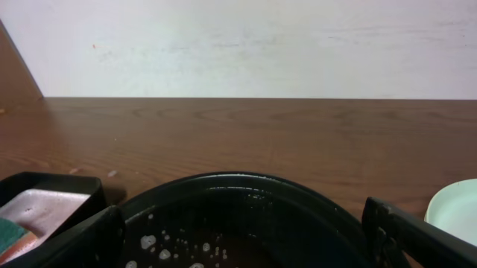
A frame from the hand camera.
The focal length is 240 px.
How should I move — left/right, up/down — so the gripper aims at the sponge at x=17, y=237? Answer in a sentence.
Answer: Depth aside, aligning with the sponge at x=17, y=237 needs a move of 26.5 centimetres left and 16.4 centimetres down.
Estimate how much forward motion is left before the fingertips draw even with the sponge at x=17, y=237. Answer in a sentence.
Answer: The forward distance from the fingertips along the tool axis to the sponge at x=17, y=237 is 13.8 centimetres.
